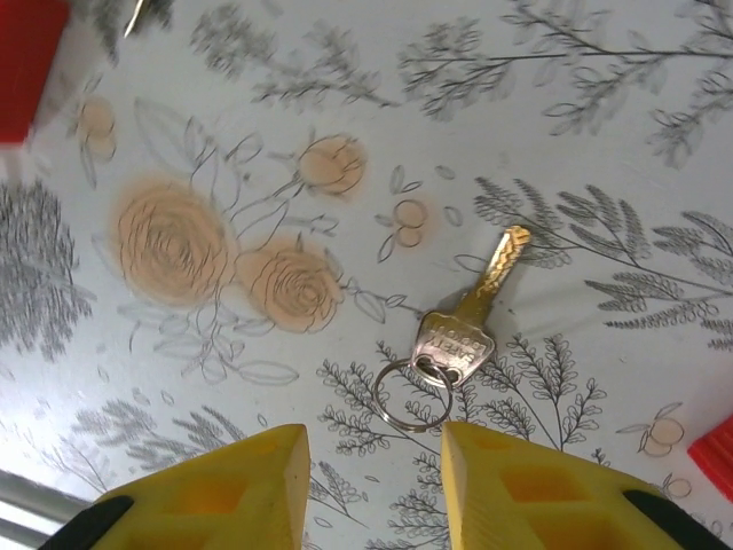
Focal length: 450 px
Does the key located at (475, 311) sit sideways between the blurred red block located at (23, 59) and the image's right edge?
Yes.

If this photo is mirrored horizontally, which side of the blurred red block located at (23, 59) will the key located at (475, 311) be on, right or left?
Left.

If y counts upward from the bottom of the image, does max(y of the key located at (475, 311), y of the blurred red block located at (23, 59)) equal the y of the key located at (475, 311)?
No.

To drag a selection box from the center of the blurred red block located at (23, 59) to the center of the key located at (475, 311) in top-origin pixel coordinates, would the y displacement be negative or positive?
Positive.

